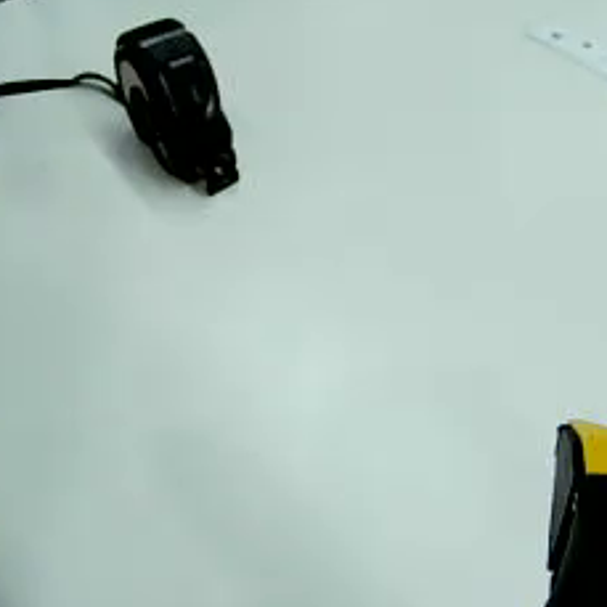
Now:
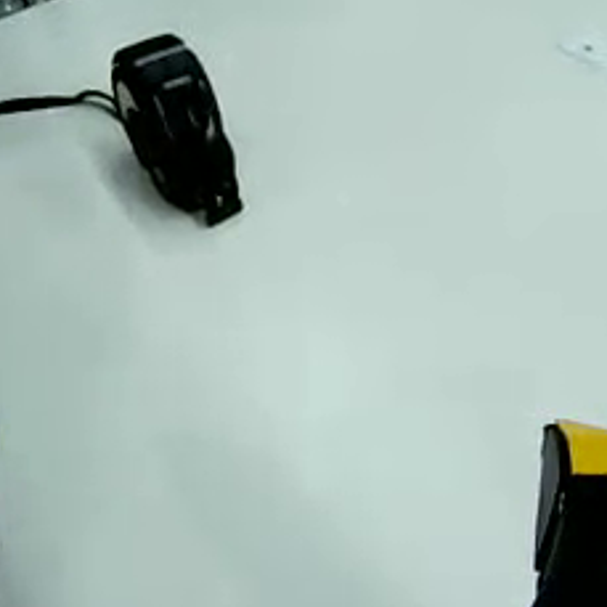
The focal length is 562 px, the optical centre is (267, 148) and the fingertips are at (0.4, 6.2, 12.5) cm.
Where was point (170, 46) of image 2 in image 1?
[172, 29]
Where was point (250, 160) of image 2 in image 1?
[245, 139]
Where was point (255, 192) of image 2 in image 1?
[251, 167]
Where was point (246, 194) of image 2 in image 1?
[242, 166]
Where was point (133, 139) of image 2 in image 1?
[134, 117]
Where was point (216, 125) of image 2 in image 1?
[215, 103]
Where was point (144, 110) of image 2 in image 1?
[149, 87]
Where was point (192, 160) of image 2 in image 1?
[191, 137]
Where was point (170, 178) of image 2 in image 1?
[172, 152]
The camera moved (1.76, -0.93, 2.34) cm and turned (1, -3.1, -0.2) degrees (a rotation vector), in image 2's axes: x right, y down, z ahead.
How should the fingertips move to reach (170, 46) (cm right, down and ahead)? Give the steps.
Same point in image 1: (172, 29)
Lens distortion: small
Corrected for the turn = (172, 29) rotated by (-1, 3.1, 0.2) degrees = (204, 40)
Parallax in x = 204 - 170 = 34 px
Pixels from centre = 204 - 267 = -63 px
Depth = (focal length × move right - pixels from centre × move ahead) / parallax = (562 × 1.76 - (-63) × 2.34) / 34 = (989.12 - (-147.42)) / 34 = 1136.54 / 34 = 33.4 cm
Right of the camera ≈ -5.9 cm
Down from the camera ≈ -6.2 cm
Offset = (right, down, depth) - fingertips = (-5.9, -6.2, 33.4) - (0.4, 6.2, 12.5) = (-6.3, -12.4, 20.9) cm
Between the fingers? no
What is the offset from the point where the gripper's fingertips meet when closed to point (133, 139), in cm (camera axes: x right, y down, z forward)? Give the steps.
Same point in image 1: (134, 117)
Lens distortion: small
Corrected for the turn = (134, 117) rotated by (-1, 3.1, 0.2) degrees = (166, 127)
Parallax in x = 166 - 133 = 33 px
Pixels from centre = 166 - 267 = -101 px
Depth = (focal length × move right - pixels from centre × move ahead) / parallax = (562 × 1.76 - (-101) × 2.34) / 33 = (989.12 - (-236.34)) / 33 = 1225.46 / 33 = 37.1 cm
Right of the camera ≈ -9.0 cm
Down from the camera ≈ -0.6 cm
Offset = (right, down, depth) - fingertips = (-9.0, -0.6, 37.1) - (0.4, 6.2, 12.5) = (-9.4, -6.8, 24.6) cm
Between the fingers? no
